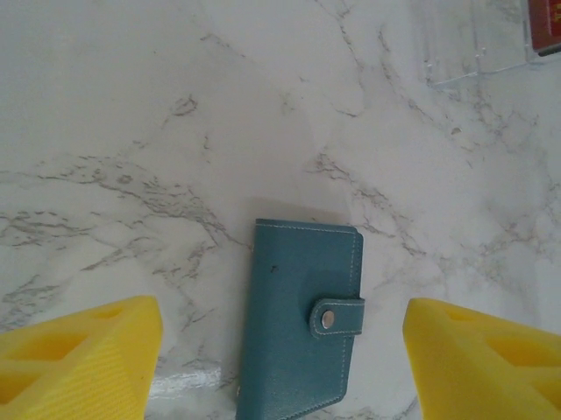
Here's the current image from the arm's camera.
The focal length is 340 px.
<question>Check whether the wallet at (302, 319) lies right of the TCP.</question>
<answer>yes</answer>
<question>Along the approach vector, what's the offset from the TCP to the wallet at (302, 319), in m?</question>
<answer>approx. 0.060 metres</answer>
